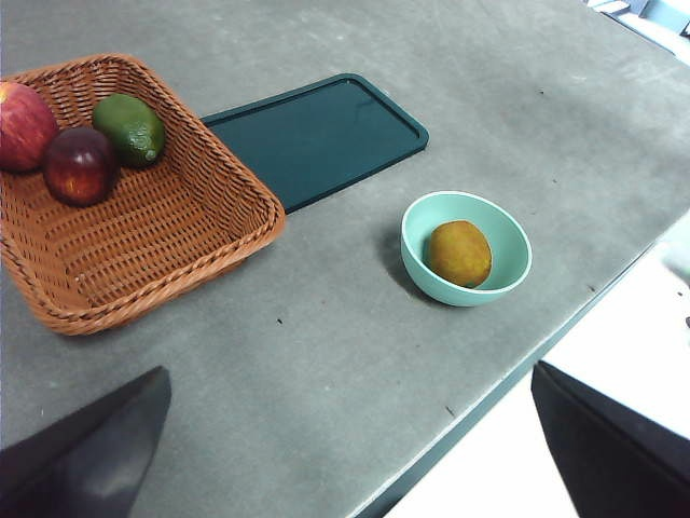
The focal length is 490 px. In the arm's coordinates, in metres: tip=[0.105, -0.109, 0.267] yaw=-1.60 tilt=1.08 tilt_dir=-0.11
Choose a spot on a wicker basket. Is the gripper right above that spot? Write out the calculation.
Wicker basket: pixel (163, 231)
Spot straight below the gripper: below the image
Gap right in the image ≈ -0.142 m
Gap up in the image ≈ 0.254 m
Image right, in the arm's axes = (cos(yaw), sin(yaw)) = (cos(-1.60), sin(-1.60)) = (-0.029, -1.000)
Image up, in the arm's axes = (-sin(yaw), cos(yaw)) = (1.000, -0.029)
Move = gap right * image right + gap up * image up = -0.142 * (-0.029, -1.000) + 0.254 * (1.000, -0.029) = (0.258, 0.135) m
New position = tip + move = (0.105, -0.109) + (0.258, 0.135) = (0.363, 0.026) m
Length of the move = sqrt(0.258^2 + 0.135^2) = 0.291 m
Lined up (within 0.02 m)? 0.291 >= 0.02, so no
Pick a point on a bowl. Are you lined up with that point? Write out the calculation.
Bowl: pixel (506, 274)
Spot straight below the gripper: below the image
Gap right in the image ≈ 0.175 m
Gap up in the image ≈ 0.231 m
Image right, in the arm's axes = (cos(yaw), sin(yaw)) = (cos(-1.60), sin(-1.60)) = (-0.029, -1.000)
Image up, in the arm's axes = (-sin(yaw), cos(yaw)) = (1.000, -0.029)
Move = gap right * image right + gap up * image up = 0.175 * (-0.029, -1.000) + 0.231 * (1.000, -0.029) = (0.226, -0.182) m
New position = tip + move = (0.105, -0.109) + (0.226, -0.182) = (0.331, -0.291) m
Length of the move = sqrt(0.226^2 + (-0.182)^2) = 0.290 m
Lined up (within 0.02 m)? 0.290 >= 0.02, so no
